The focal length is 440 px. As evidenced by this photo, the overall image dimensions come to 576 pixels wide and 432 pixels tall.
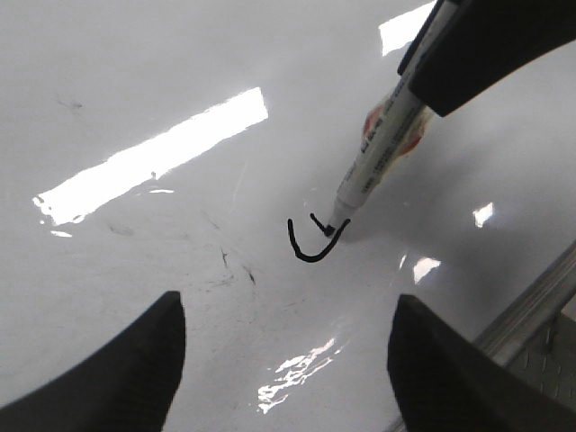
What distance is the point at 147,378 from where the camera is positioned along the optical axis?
0.085m

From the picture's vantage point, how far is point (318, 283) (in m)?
0.228

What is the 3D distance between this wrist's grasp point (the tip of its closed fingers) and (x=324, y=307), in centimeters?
11.2

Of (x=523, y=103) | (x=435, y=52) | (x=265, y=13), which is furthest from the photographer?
(x=523, y=103)

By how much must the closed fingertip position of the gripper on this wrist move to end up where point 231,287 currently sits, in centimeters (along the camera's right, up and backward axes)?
(-2.7, -1.0, -9.9)

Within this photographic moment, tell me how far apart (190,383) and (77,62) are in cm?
17.4

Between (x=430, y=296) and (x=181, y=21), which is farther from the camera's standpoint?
(x=181, y=21)

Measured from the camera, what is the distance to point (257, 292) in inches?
8.58

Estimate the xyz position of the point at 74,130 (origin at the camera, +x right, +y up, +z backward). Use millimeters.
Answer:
(-107, 34, -224)

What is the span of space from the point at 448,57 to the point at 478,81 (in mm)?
15

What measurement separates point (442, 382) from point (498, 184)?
0.237 m

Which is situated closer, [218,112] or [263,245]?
[263,245]

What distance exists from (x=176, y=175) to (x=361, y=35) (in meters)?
0.165

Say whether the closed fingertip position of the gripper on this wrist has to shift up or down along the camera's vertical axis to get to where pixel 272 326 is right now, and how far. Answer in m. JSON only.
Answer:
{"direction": "down", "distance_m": 0.029}

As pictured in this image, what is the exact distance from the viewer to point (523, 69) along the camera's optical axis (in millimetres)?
341

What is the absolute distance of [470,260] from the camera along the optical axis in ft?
0.853

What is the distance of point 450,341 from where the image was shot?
0.088m

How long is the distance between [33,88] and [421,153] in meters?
0.221

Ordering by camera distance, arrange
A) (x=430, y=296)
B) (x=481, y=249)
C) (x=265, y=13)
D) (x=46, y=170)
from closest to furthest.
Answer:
(x=46, y=170) → (x=430, y=296) → (x=481, y=249) → (x=265, y=13)

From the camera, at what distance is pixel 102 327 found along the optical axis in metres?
0.193

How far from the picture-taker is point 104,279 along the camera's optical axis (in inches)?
7.92

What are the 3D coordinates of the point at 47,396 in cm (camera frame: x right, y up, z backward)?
(-3.7, -3.0, -6.9)

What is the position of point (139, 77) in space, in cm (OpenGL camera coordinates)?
(-8.2, 6.6, -24.5)

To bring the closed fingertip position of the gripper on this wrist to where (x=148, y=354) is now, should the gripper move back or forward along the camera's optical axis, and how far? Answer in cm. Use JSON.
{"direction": "back", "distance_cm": 3.1}

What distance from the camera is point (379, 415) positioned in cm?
21.1

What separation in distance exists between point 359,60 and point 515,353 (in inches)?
7.77
